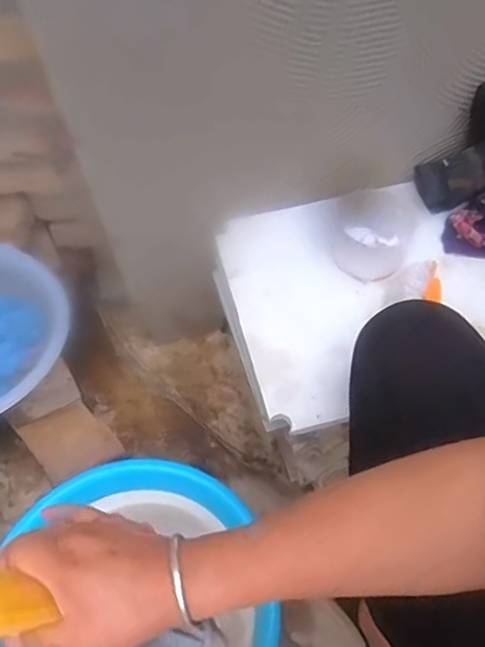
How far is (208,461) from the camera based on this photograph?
81.4 cm

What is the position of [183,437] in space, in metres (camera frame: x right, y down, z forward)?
(-0.096, 0.185, 0.836)

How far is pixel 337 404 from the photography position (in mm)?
612

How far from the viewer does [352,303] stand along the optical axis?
2.269ft

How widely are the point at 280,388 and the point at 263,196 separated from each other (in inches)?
11.56

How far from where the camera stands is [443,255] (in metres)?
0.73

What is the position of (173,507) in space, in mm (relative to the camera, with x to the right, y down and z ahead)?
(-96, 255, 712)

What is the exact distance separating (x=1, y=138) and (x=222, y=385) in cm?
50.7

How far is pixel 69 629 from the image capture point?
32.0 centimetres

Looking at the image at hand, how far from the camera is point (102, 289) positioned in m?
0.95

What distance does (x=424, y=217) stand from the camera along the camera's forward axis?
75.7 centimetres

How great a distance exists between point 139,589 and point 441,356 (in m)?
0.33

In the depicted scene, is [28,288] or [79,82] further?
[28,288]

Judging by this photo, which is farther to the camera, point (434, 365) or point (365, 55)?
point (365, 55)

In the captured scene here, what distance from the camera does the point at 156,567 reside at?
33.9 centimetres

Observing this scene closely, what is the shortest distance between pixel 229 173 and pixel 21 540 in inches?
21.37

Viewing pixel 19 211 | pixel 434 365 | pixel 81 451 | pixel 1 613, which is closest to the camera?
pixel 1 613

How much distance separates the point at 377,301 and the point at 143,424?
44.4cm

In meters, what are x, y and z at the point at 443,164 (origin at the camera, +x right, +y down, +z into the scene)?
(0.285, -0.226, 0.730)

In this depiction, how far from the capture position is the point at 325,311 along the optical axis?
2.278ft

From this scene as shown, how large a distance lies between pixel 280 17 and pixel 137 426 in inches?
24.94

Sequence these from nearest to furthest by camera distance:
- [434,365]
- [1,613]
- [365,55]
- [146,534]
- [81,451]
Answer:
[1,613] < [146,534] < [434,365] < [365,55] < [81,451]

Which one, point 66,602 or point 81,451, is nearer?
point 66,602
